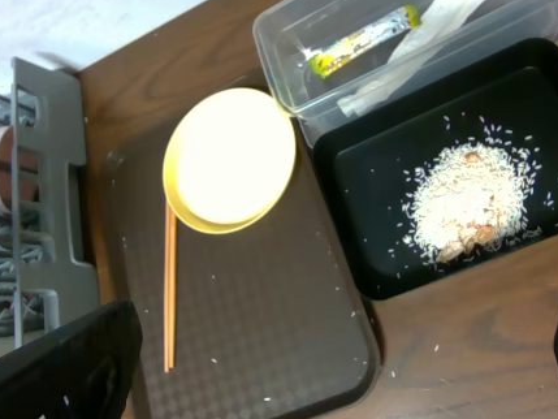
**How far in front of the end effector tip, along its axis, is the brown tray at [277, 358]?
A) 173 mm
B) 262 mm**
B

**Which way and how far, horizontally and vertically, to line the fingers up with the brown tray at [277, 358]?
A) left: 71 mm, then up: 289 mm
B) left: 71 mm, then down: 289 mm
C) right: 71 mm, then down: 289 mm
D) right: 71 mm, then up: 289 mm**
B

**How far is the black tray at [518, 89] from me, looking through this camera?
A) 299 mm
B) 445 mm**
B

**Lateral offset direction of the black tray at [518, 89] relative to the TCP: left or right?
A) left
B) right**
B

